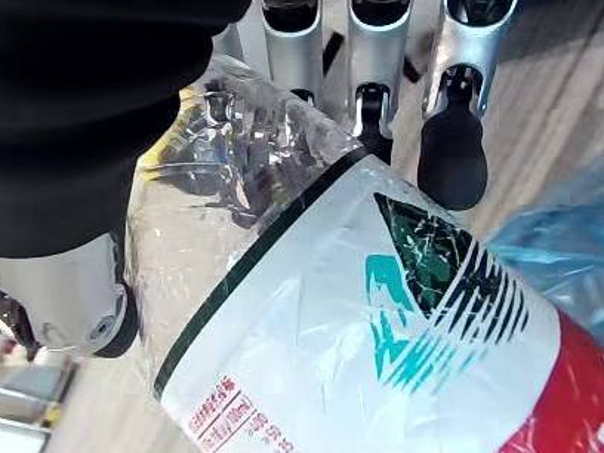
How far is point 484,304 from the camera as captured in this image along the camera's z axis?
0.274 ft

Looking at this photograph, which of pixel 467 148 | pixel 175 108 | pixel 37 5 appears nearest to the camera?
pixel 37 5

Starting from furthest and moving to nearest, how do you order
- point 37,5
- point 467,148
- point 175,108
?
point 467,148
point 175,108
point 37,5

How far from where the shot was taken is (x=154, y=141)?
6.5 cm

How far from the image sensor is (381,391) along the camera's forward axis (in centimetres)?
7.8

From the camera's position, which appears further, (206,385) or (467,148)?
(467,148)

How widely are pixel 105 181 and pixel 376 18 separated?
93 mm

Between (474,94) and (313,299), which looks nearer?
(313,299)

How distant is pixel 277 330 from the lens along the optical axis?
0.078m

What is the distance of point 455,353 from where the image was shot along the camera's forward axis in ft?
0.262

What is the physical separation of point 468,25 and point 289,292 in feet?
0.292

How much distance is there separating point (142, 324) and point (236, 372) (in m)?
0.025

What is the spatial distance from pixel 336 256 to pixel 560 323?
4.7 cm

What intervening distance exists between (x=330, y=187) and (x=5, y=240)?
0.171 feet

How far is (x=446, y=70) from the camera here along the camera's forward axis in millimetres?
131

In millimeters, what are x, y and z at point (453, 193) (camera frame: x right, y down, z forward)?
(45, -10, 133)

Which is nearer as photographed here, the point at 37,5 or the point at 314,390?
the point at 37,5

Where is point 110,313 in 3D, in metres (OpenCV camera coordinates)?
(-0.038, 0.017, 0.088)

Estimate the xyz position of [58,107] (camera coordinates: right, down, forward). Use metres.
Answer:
(-0.027, -0.013, 0.048)

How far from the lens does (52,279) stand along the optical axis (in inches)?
2.92

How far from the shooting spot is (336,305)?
0.078 metres

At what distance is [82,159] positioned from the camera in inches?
2.19

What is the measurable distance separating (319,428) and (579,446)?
1.72 inches
